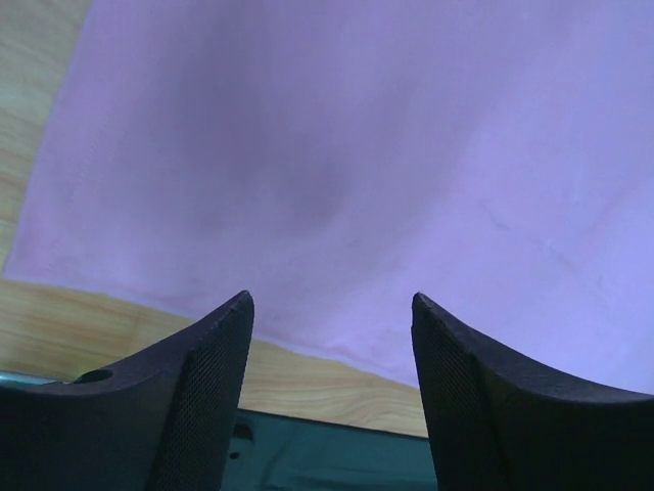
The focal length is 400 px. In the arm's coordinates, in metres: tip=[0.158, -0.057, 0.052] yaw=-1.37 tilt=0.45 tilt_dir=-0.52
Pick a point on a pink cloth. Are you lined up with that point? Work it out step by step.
Pink cloth: pixel (334, 159)
Spot straight below the gripper: (301, 242)
Error right in the picture ≈ 0.016 m
Error up in the picture ≈ 0.040 m
Picture right, in the arm's axes = (cos(yaw), sin(yaw)) = (cos(-1.37), sin(-1.37)) = (0.199, -0.980)
Picture up, in the arm's axes = (-sin(yaw), cos(yaw)) = (0.980, 0.199)
Move = error right × picture right + error up × picture up = 0.016 × (0.199, -0.980) + 0.040 × (0.980, 0.199) = (0.042, -0.008) m
Target = tip + move = (0.158, -0.057) + (0.042, -0.008) = (0.200, -0.065) m
Distance to move = √(0.042² + (-0.008)²) = 0.043 m
Lined up (within 0.02 m)? 0.043 ≥ 0.02, so no
